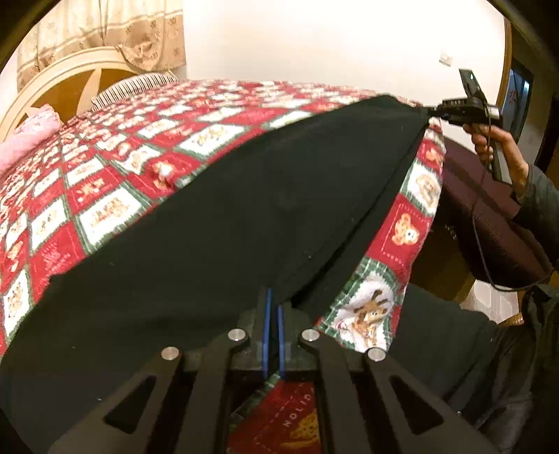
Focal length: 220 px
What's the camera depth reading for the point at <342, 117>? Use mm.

246

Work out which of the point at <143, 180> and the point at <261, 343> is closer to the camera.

point at <261, 343>

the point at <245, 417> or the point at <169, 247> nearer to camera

point at <245, 417>

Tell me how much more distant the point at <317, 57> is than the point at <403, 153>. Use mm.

886

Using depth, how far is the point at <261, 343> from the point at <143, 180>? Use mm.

250

